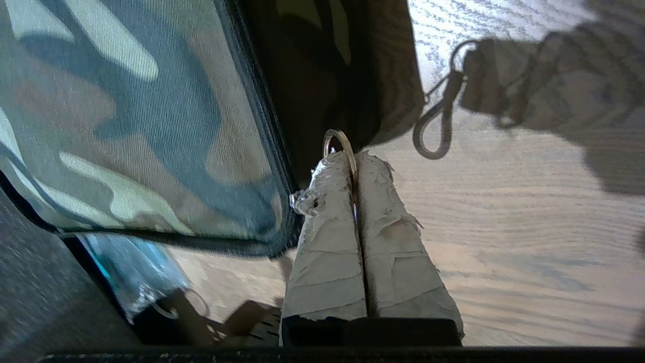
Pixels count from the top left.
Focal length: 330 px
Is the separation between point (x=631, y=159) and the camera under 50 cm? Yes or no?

Yes.

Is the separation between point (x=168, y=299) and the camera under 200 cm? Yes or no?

Yes.

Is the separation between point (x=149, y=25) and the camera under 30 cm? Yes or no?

Yes.

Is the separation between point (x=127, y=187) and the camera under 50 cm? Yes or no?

Yes.

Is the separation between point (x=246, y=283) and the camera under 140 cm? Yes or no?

Yes.

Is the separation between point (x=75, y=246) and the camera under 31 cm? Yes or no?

No.

